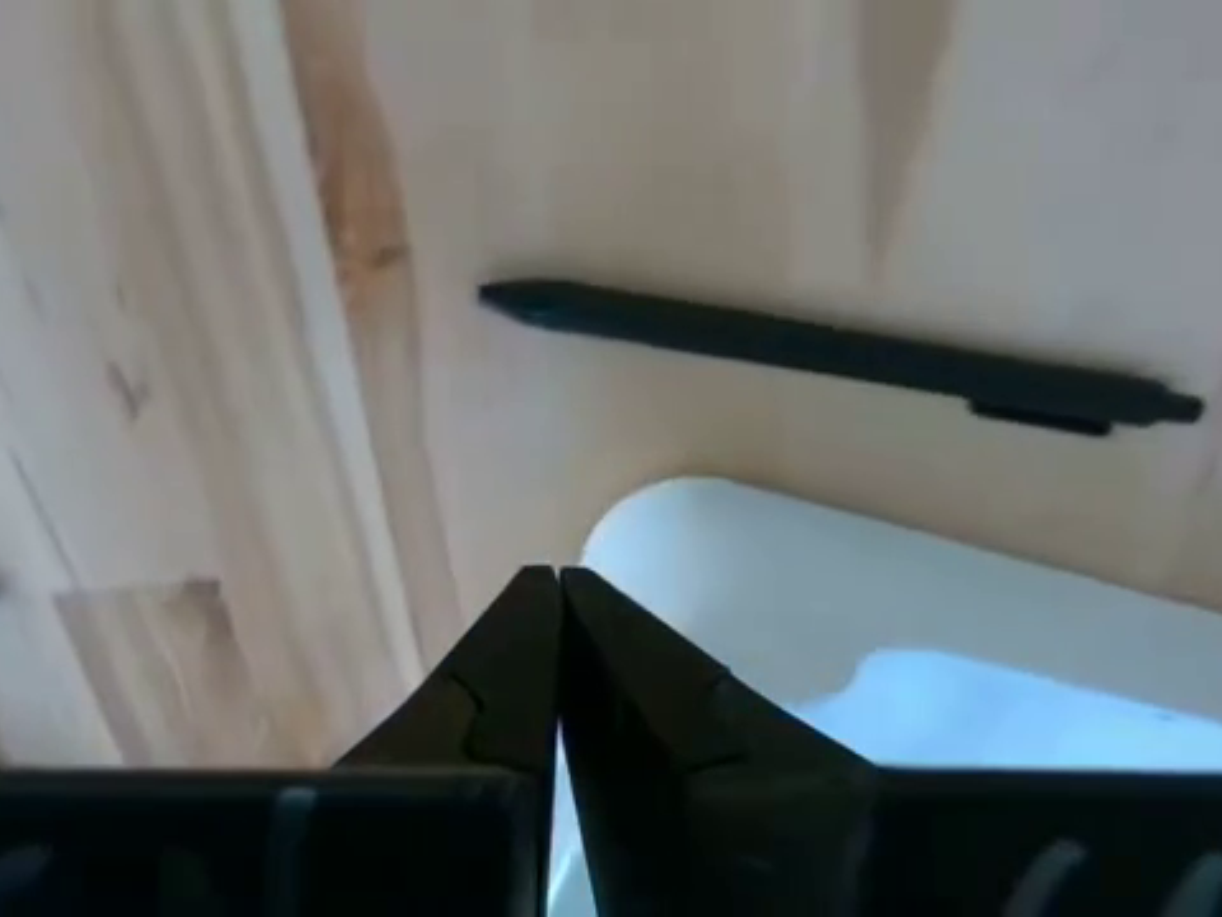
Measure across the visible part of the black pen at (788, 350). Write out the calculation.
True size ≈ 14.9 cm
Edges: (480, 299), (1198, 419)
Size in pixels = √((1198 − 480)² + (419 − 299)²) = 728 px
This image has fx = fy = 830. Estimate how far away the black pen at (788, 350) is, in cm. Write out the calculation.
Distance from the camera = focal length × true size / size in pixels = 830 × 14.9 / 728 = 17.0 cm
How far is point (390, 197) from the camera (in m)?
0.156
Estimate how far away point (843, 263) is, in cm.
15.9
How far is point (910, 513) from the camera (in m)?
0.182
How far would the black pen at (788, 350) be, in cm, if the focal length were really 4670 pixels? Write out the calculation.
Distance from the camera = focal length × true size / size in pixels = 4670 × 14.9 / 728 = 95.6 cm
